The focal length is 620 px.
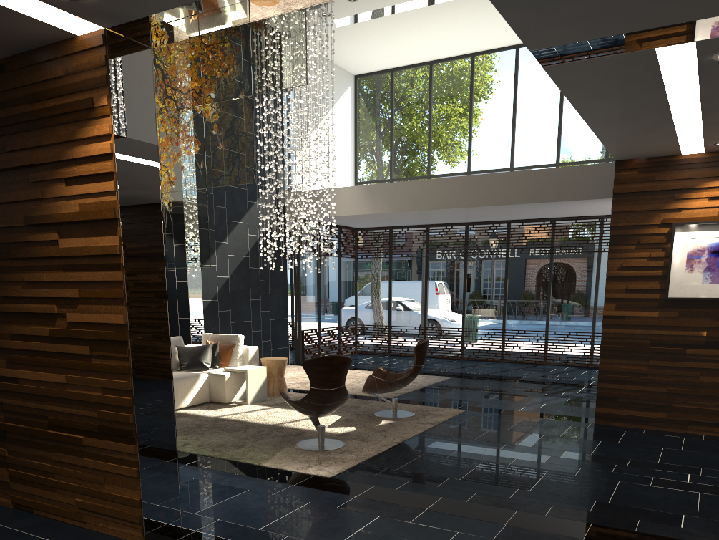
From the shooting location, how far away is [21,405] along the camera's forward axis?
3979 millimetres

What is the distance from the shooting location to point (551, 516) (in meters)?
3.89

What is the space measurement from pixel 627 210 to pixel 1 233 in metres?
5.74

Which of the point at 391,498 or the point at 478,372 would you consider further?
the point at 478,372

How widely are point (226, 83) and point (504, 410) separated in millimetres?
4977

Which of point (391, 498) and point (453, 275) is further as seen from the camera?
point (453, 275)

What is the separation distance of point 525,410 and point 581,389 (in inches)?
78.9

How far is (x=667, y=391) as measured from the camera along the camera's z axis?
6438mm

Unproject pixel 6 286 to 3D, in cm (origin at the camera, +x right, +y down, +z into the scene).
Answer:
(-225, 11, 401)

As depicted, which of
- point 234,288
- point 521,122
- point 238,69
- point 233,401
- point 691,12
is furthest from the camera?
point 521,122

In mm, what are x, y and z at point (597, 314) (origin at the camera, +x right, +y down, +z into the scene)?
(4501, 843, 11833)

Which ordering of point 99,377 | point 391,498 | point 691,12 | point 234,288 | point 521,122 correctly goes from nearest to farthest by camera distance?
point 691,12 → point 99,377 → point 391,498 → point 234,288 → point 521,122

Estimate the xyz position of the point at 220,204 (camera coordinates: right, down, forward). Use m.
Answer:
(-2.27, -1.02, 10.62)

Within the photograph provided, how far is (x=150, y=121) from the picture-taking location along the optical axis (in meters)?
3.73

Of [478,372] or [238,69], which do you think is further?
[478,372]

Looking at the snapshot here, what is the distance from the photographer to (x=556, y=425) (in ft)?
22.1

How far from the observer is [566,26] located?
3502 millimetres

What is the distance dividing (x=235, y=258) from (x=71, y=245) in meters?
7.20

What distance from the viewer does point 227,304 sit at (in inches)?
418

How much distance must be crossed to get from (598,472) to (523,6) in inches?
138

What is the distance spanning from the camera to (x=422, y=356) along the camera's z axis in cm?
713

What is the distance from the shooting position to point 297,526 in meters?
3.71

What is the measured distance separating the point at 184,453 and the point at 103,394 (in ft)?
7.04
